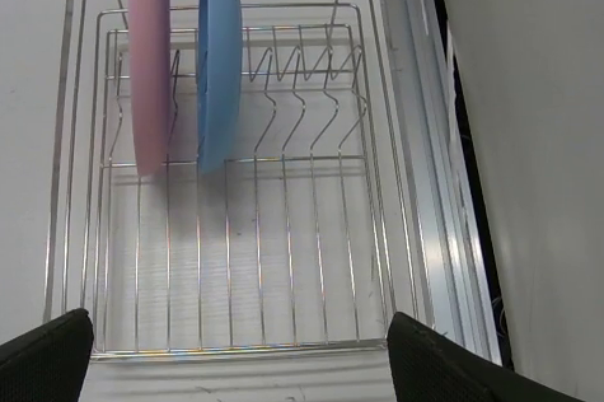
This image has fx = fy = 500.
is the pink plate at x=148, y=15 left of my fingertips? yep
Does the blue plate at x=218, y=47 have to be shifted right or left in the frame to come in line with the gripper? right
